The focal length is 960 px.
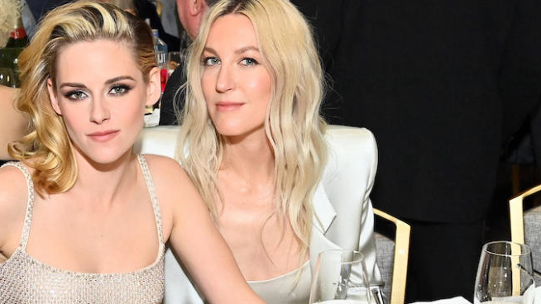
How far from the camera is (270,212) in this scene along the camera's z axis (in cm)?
242

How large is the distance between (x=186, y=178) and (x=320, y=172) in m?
0.42

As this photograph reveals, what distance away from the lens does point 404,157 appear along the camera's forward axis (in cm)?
307

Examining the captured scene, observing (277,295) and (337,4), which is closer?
(277,295)

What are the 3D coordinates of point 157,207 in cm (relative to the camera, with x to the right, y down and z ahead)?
(-25, 12, 210)

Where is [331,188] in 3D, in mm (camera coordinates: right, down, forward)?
(158, 97, 2526)

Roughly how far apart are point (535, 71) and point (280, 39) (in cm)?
113

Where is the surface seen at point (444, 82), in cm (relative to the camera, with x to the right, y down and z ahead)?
(54, -22, 303)

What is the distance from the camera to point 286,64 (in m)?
2.42

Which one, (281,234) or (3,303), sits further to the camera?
(281,234)

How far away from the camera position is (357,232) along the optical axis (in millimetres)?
2518

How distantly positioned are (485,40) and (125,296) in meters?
1.56

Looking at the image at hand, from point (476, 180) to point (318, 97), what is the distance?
2.82 ft

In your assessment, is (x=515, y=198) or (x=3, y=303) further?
(x=515, y=198)

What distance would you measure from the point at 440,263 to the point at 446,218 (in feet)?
0.55

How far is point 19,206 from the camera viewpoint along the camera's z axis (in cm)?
192

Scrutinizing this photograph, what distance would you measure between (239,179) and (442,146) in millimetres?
856

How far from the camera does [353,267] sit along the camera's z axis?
5.13 feet

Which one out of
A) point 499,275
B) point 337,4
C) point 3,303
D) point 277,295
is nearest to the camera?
point 499,275

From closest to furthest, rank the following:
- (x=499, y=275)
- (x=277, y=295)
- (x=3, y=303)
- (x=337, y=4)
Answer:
1. (x=499, y=275)
2. (x=3, y=303)
3. (x=277, y=295)
4. (x=337, y=4)

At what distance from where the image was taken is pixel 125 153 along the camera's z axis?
2058 mm

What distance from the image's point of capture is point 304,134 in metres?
2.48

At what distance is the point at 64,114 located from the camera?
1.99 metres
